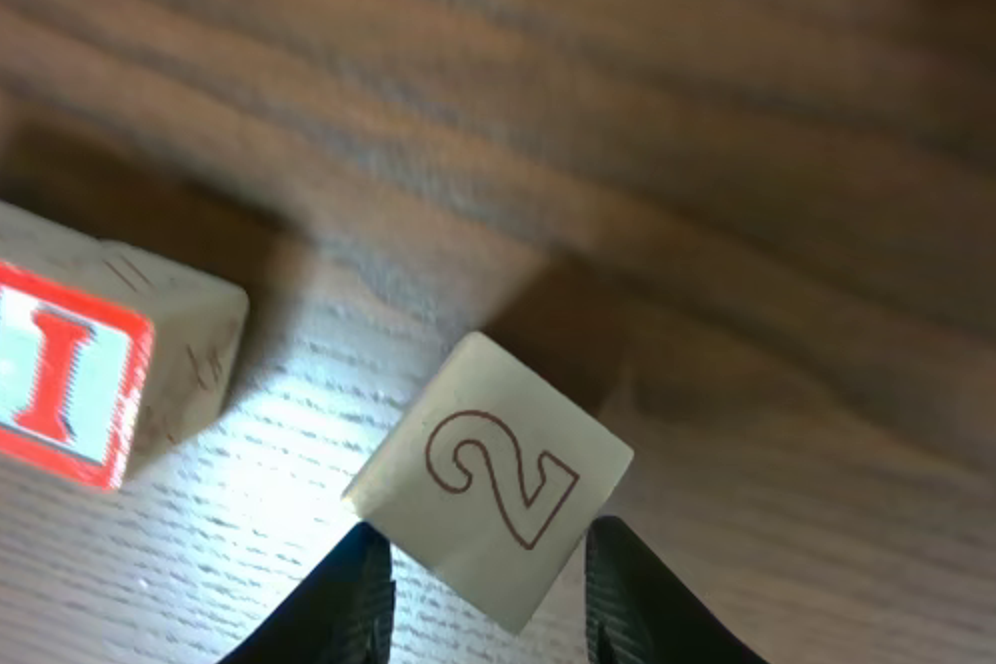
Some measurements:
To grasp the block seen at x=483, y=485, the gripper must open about 3.1 centimetres.
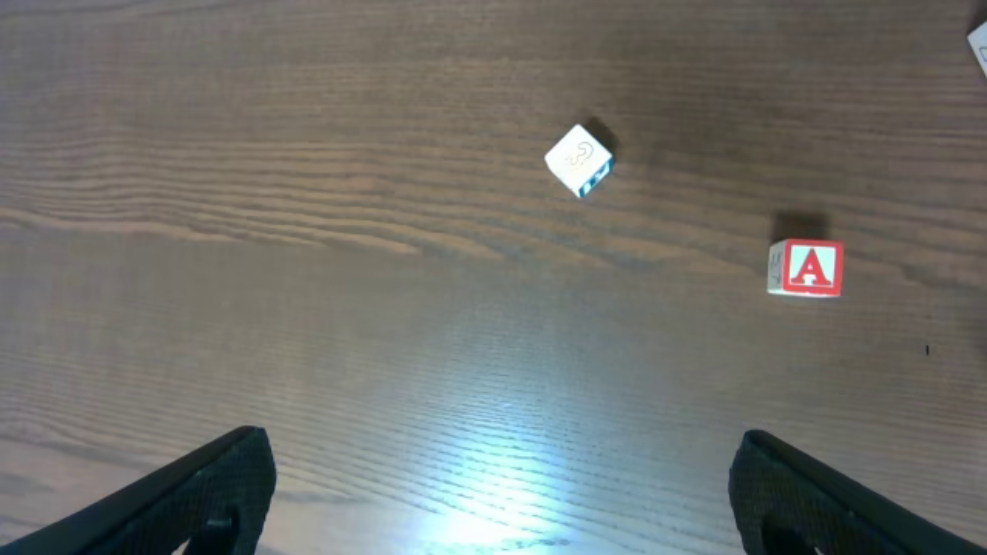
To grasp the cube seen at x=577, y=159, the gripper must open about 3.5 centimetres.
